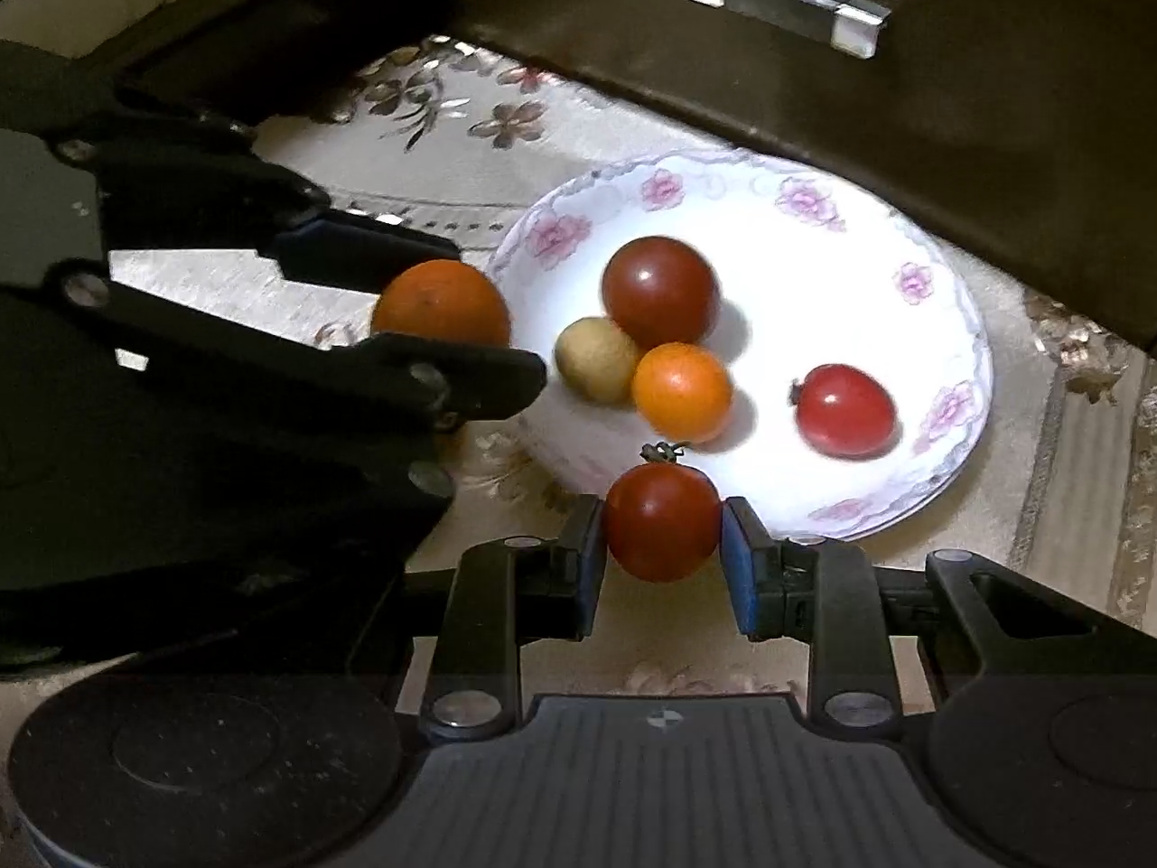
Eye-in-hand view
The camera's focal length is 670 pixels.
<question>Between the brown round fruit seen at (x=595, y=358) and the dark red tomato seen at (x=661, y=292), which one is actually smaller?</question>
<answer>the brown round fruit</answer>
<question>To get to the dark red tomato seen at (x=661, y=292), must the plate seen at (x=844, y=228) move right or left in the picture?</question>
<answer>left</answer>
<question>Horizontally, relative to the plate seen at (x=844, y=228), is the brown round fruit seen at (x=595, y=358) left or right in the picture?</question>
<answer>left</answer>
